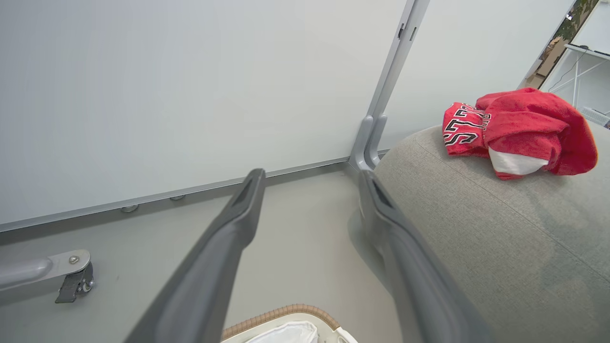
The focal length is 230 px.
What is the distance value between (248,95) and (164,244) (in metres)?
0.391

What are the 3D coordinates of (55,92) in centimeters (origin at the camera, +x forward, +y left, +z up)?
(33.3, 38.4, 10.8)

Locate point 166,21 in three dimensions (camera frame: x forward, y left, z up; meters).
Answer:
(0.354, 0.219, 0.224)

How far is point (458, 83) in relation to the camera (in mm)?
878

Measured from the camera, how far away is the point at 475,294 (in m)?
0.353

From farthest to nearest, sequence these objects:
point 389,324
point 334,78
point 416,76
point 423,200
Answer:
point 416,76
point 334,78
point 389,324
point 423,200

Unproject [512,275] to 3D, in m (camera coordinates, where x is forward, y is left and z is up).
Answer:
(0.313, -0.293, -0.160)

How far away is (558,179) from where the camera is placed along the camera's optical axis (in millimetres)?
357

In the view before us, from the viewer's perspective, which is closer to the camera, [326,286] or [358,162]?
[326,286]

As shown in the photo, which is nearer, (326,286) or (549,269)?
(549,269)

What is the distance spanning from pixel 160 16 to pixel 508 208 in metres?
0.601

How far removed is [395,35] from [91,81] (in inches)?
26.16

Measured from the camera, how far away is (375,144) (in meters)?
0.822

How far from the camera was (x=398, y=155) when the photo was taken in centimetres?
47.1

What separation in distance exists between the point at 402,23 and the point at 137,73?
0.615 metres

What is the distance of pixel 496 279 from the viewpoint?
0.328m

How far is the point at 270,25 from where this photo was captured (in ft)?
1.430

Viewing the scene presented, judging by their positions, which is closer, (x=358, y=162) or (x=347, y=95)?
(x=347, y=95)

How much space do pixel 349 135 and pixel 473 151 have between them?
15.52 inches

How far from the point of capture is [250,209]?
3.21 inches

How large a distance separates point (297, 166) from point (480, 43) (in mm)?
778

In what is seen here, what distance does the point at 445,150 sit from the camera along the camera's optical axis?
0.420 metres

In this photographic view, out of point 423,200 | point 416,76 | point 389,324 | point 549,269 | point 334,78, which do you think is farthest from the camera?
point 416,76
